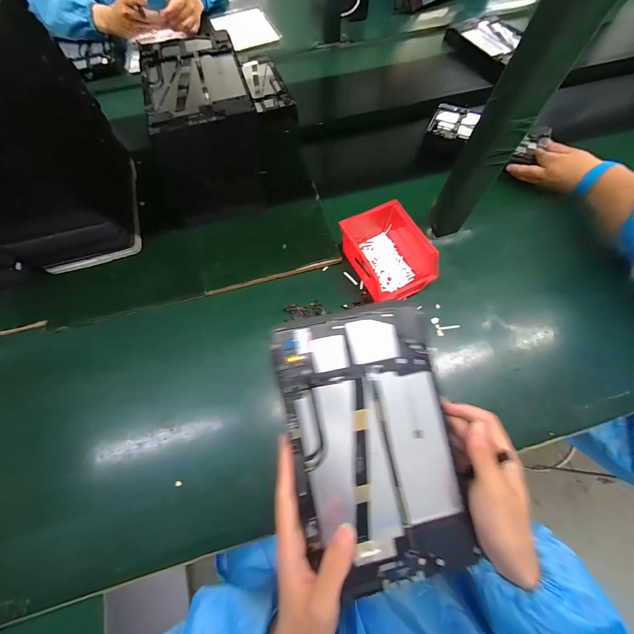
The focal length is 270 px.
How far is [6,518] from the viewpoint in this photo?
44.9 centimetres

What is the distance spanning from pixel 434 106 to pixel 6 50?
2.537ft

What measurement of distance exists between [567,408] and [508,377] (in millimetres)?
85

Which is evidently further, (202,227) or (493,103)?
(202,227)

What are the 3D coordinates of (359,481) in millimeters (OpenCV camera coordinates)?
(39, 149, 249)

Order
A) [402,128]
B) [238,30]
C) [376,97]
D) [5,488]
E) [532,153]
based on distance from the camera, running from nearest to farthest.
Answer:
[5,488] < [532,153] < [402,128] < [238,30] < [376,97]

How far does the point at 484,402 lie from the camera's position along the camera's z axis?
39.5cm

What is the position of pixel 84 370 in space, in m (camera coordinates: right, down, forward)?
(-0.503, 0.116, 0.592)

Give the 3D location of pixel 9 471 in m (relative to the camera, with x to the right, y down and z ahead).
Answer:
(-0.532, 0.267, 0.473)

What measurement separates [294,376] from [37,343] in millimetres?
573

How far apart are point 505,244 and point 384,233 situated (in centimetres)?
29.5

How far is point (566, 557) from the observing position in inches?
9.07

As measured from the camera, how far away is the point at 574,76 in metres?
1.036

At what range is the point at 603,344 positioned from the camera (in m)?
0.487

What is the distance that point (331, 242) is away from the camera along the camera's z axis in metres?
0.490

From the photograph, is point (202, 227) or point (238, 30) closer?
point (202, 227)

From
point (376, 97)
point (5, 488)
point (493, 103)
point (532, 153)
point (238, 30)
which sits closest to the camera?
point (493, 103)

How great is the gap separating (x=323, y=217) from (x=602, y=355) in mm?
558

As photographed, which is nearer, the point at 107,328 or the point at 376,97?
the point at 107,328

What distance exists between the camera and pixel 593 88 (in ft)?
3.338

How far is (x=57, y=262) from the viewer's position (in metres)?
0.466

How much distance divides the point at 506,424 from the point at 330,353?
29.9cm

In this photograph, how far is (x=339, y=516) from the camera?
24.1cm
